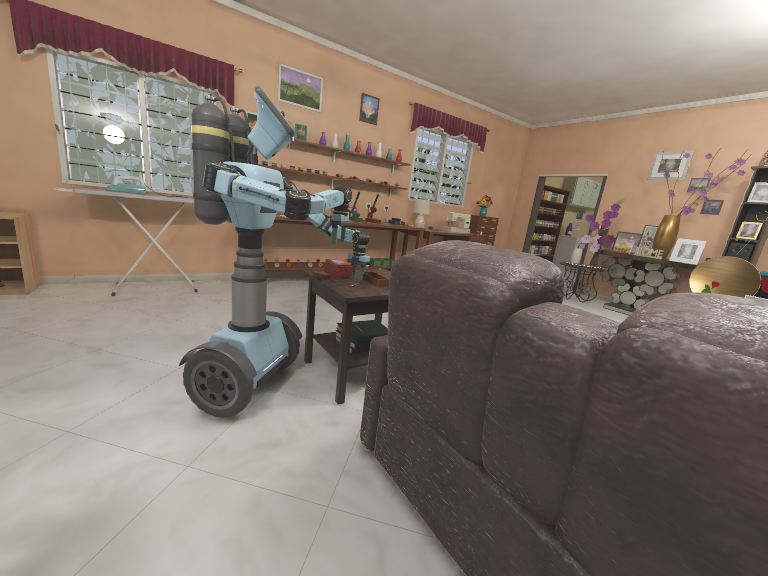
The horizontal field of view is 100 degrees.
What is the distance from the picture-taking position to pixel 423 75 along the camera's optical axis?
4.254 metres

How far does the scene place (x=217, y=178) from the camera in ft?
3.877

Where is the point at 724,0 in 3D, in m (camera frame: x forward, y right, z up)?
(2.330, 2.472, 2.087)

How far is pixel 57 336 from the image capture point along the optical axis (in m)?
2.026

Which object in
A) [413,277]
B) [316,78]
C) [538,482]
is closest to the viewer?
[538,482]

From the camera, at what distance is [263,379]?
61.78 inches

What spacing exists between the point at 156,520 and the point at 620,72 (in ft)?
17.135

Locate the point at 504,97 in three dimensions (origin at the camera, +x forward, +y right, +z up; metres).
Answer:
(4.683, 1.758, 2.780)

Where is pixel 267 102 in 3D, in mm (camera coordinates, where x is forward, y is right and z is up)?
(1271, -461, 735)

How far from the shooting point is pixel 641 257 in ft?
13.809

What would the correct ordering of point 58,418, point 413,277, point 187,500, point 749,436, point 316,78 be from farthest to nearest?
point 316,78 > point 58,418 > point 187,500 > point 413,277 > point 749,436

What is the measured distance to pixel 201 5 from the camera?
2.962 meters

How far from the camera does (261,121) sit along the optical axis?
133.6 cm

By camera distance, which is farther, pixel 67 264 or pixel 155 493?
pixel 67 264

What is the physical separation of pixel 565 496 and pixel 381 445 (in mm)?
734

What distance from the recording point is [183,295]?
3021mm

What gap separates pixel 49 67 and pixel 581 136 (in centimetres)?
644.9

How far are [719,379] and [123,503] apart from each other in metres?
1.560

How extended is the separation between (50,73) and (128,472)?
328.2 cm

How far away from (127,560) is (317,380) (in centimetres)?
106.4

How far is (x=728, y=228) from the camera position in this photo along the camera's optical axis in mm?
3871

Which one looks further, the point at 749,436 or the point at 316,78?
the point at 316,78

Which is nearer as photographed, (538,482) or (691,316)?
(691,316)
